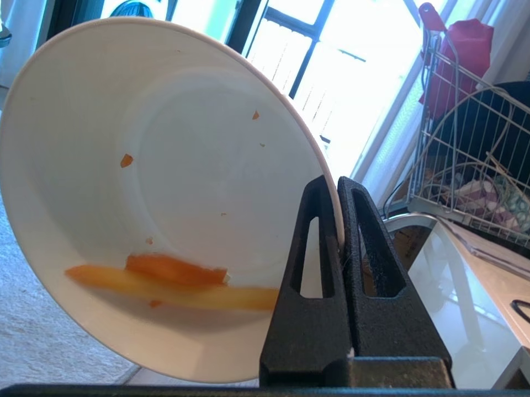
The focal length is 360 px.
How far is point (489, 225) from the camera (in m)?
0.891
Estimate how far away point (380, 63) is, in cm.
160.4
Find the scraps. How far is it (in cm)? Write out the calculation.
Pixel: (173, 278)
Edge pixels: (126, 258), (225, 281)
Size in pixels = √((225 − 126)² + (281 − 258)²) = 102 px
Actual size ≈ 4.3 cm
Depth = focal length × actual size / size in pixels = 360 × 4.3 / 102 = 15.2 cm
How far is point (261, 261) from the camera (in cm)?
15.4
